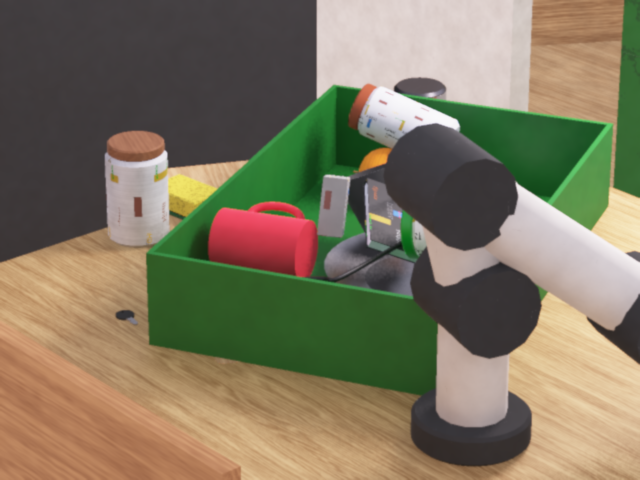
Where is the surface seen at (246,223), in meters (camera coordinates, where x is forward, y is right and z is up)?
(2.736, -0.089, 0.020)

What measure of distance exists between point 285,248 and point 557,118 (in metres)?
0.514

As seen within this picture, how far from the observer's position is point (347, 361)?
259.5cm

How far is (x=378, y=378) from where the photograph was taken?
2.588 meters

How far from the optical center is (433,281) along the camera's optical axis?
2396mm

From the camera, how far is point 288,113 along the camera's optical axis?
3558 mm

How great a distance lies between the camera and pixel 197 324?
104.45 inches

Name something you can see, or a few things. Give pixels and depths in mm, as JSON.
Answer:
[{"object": "box", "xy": [333, 206], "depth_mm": 2754}]

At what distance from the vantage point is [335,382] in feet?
8.545

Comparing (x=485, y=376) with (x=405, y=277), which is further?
(x=405, y=277)

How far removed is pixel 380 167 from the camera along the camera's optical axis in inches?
115.61

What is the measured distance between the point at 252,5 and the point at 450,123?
547 mm

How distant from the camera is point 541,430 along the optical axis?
2.502 metres

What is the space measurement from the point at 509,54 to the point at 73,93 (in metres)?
1.811

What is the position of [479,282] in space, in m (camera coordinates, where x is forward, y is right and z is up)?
(2.343, 0.165, -0.044)

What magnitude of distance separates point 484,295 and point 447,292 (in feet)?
0.137

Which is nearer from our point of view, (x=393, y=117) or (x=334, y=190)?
(x=334, y=190)

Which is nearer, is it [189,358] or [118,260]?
[189,358]
